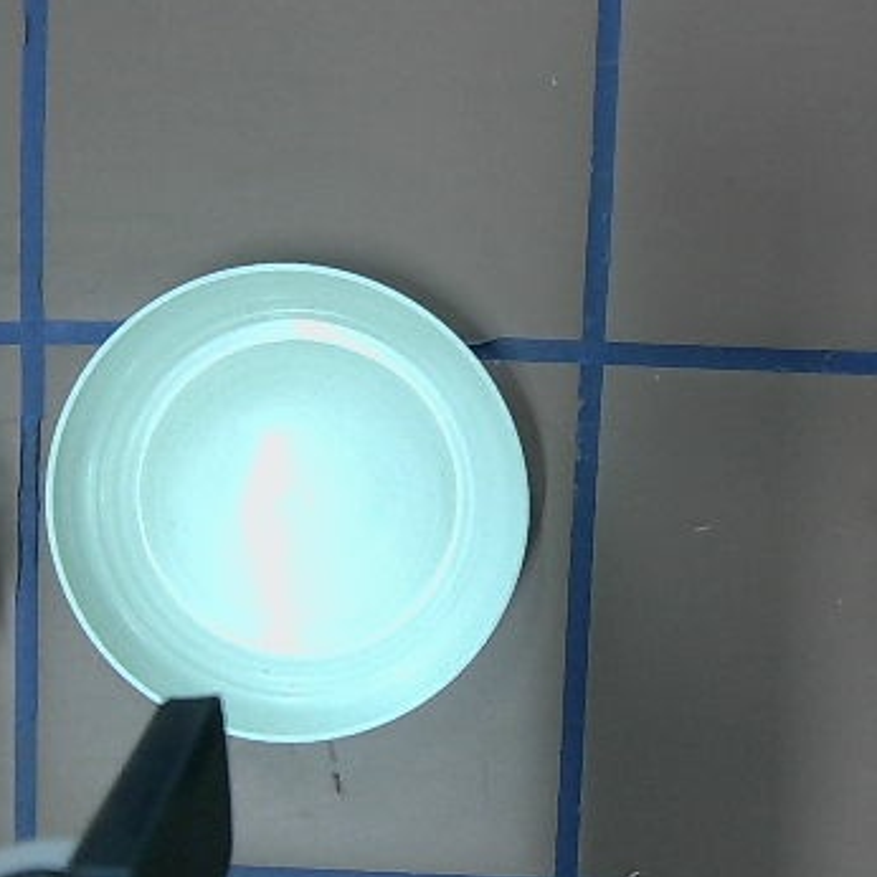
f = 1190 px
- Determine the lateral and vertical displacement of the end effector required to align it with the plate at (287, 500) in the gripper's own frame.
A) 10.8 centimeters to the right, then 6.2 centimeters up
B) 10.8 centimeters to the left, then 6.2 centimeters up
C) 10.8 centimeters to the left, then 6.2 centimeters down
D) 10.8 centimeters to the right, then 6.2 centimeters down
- C) 10.8 centimeters to the left, then 6.2 centimeters down
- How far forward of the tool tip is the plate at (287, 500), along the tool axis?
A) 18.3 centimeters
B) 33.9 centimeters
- B) 33.9 centimeters
